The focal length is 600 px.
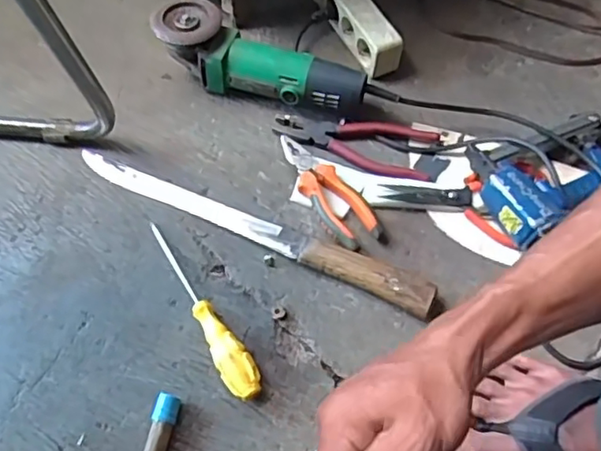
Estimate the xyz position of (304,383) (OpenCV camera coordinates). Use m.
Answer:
(0.003, 0.153, 0.590)

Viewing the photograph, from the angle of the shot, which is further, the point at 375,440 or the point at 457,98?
the point at 457,98

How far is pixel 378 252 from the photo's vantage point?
663 mm

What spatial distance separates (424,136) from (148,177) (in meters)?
0.331

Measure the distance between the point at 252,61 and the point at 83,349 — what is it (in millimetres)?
378

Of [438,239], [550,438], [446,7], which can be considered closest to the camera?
[550,438]

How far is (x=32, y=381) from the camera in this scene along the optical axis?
1.876 feet

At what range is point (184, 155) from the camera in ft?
2.316

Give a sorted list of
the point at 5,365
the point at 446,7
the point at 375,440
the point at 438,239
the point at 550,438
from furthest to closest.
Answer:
the point at 446,7 > the point at 438,239 > the point at 5,365 > the point at 550,438 > the point at 375,440

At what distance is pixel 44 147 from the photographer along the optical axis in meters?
0.699

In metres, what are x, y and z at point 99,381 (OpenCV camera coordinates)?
(-0.194, 0.150, 0.576)

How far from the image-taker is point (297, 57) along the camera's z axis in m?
0.710

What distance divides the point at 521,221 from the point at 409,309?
0.148 m

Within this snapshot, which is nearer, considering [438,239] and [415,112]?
[438,239]

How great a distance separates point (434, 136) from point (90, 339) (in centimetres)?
45.1

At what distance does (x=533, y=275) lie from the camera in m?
0.366

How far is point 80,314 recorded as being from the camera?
0.606m

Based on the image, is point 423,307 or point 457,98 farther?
point 457,98

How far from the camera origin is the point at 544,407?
546 millimetres

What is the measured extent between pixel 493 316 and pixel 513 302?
15mm

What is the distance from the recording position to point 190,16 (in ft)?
2.320

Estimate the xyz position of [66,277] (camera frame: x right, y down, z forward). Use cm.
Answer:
(-24.8, 5.6, 62.6)

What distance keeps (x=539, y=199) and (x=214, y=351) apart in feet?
1.202
